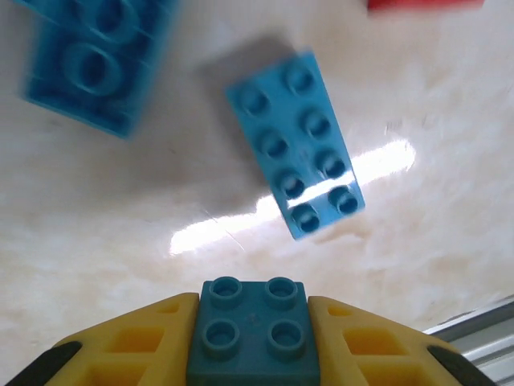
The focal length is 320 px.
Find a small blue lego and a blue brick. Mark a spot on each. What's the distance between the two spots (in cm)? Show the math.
Small blue lego: pixel (99, 51), depth ≈ 9.1 cm
Blue brick: pixel (281, 104), depth ≈ 10.5 cm
Difference in the image plane ≈ 5.6 cm
Depth difference = 10.5 - 9.1 = 1.4 cm
Distance = √(difference in the image plane² + depth difference²) = √(5.6² + 1.4²) = 5.8 cm
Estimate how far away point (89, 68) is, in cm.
9.4
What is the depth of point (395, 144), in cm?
13.8
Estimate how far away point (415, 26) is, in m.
0.121
